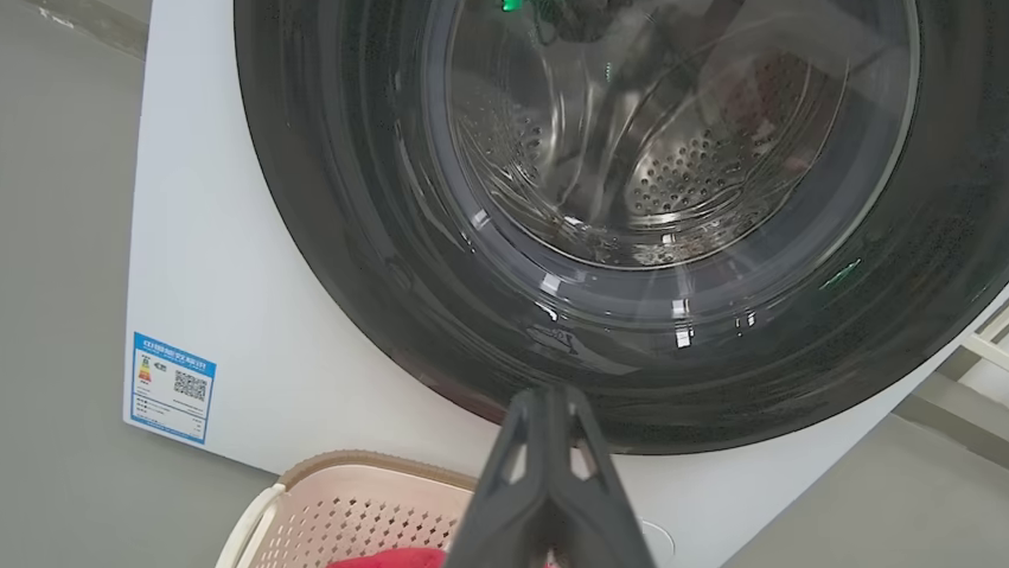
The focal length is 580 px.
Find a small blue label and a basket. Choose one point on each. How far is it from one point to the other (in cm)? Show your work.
Small blue label: pixel (173, 372), depth ≈ 45.9 cm
Basket: pixel (358, 503), depth ≈ 45.5 cm
Difference across the image ≈ 18.2 cm
Depth difference = 45.9 - 45.5 = 0.4 cm
Distance = √(difference across the image² + depth difference²) = √(18.2² + 0.4²) = 18.2 cm
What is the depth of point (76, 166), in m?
0.706
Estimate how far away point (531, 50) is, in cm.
34.9
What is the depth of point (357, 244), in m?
0.355
